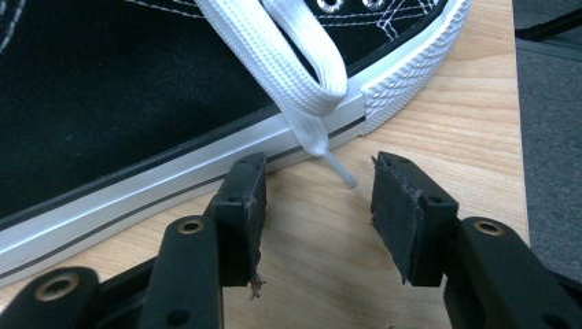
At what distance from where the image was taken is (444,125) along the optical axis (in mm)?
131

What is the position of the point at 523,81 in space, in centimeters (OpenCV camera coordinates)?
(79.0, -28.0, 100.3)

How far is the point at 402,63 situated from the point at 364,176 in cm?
4.4

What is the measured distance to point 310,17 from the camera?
3.60 inches

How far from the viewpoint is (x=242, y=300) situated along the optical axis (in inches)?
3.84

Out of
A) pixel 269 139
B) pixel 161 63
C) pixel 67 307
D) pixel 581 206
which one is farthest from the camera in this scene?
pixel 581 206

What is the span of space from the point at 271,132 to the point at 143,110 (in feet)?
0.129

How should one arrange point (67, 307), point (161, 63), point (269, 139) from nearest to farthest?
1. point (67, 307)
2. point (161, 63)
3. point (269, 139)

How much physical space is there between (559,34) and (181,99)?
153.7cm

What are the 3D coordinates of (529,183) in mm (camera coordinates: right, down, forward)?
(651, 52, 808)

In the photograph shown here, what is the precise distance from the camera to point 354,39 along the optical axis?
103 millimetres

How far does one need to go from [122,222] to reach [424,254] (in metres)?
0.098

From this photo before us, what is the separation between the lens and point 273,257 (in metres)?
0.104

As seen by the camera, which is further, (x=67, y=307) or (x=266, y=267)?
(x=266, y=267)

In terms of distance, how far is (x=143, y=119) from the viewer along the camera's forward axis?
0.084m

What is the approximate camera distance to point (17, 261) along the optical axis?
0.309ft

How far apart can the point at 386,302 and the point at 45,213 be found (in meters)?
0.106

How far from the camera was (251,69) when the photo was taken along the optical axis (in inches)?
3.09

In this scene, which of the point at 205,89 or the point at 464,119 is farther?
the point at 464,119

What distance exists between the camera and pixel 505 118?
133 millimetres

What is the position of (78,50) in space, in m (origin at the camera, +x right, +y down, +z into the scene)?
(-0.052, -0.028, 0.073)

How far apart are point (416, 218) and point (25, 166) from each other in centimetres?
9.9

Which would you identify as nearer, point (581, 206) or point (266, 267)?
point (266, 267)
